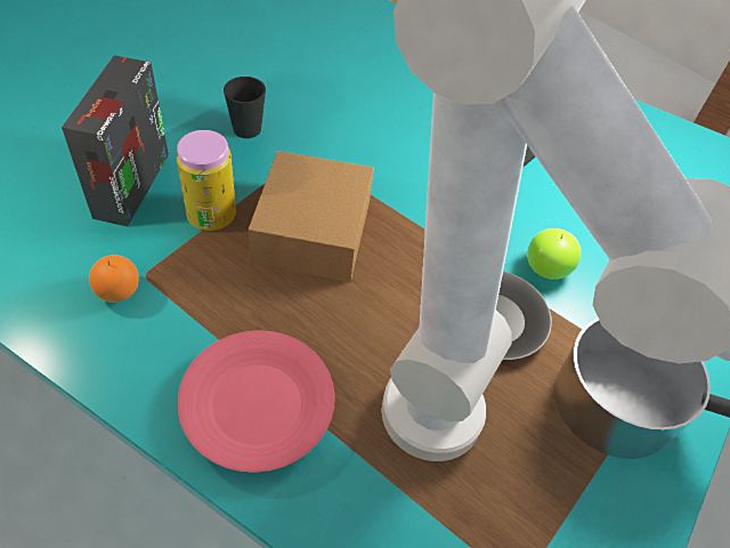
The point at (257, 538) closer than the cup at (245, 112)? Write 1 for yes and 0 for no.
1
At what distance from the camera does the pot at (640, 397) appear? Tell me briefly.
100.3 cm.
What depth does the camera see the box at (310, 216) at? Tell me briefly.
About 105.6 cm.
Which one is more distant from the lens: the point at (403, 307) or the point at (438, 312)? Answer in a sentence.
The point at (403, 307), it's more distant.
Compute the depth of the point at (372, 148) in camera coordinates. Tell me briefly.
Estimated at 127.6 cm.
